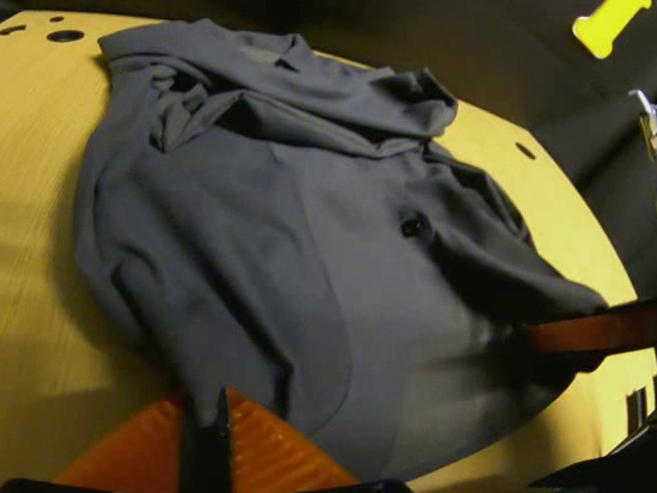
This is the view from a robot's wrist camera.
<question>Looking at this photo, what's the depth of pixel (277, 99), in meters?</question>
<answer>0.307</answer>
<question>How far from the camera would you say pixel (438, 150) is, in meters?</question>
<answer>0.391</answer>
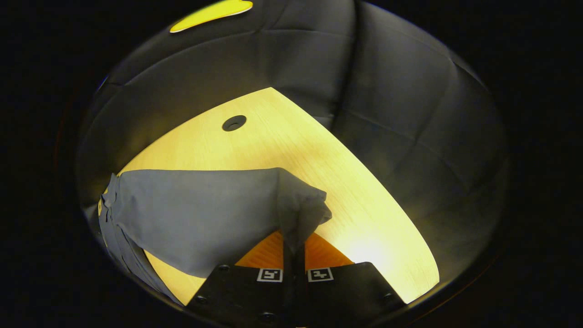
<question>Looking at this photo, what's the depth of pixel (347, 269), in meters?</question>
<answer>0.062</answer>
<question>How far from the camera would you say pixel (300, 78) is, in meters?</question>
<answer>0.333</answer>
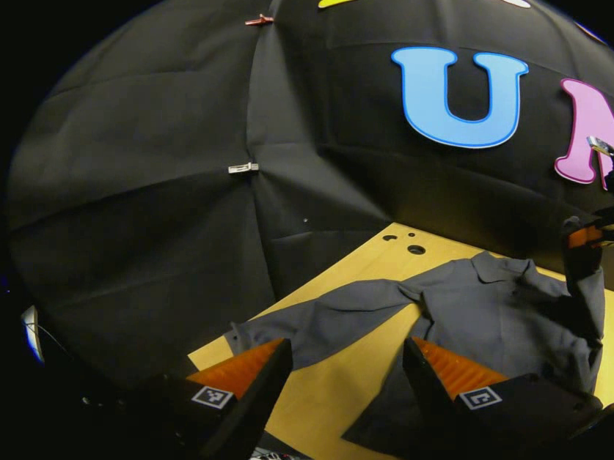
<question>Looking at this photo, what's the depth of pixel (444, 101), in meters?</question>
<answer>0.411</answer>
<question>How far from the camera would you say pixel (426, 199) is, in meters?</question>
<answer>0.621</answer>
